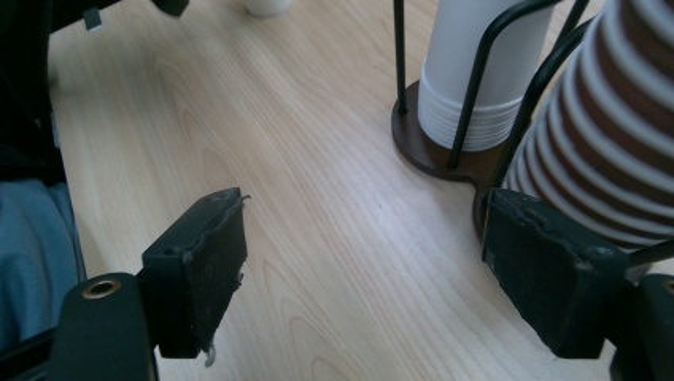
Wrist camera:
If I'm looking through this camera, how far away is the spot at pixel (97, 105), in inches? 14.5 inches, roughly.
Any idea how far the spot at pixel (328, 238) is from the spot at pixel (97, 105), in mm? About 302 millimeters, straight-line.
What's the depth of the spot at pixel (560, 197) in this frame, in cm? The depth is 14.9 centimeters.
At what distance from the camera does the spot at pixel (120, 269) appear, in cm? Roughly 26.9 centimeters from the viewpoint.
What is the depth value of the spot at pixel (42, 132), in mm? The spot at pixel (42, 132) sits about 377 millimeters away.
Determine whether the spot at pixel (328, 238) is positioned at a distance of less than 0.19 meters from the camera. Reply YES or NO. NO
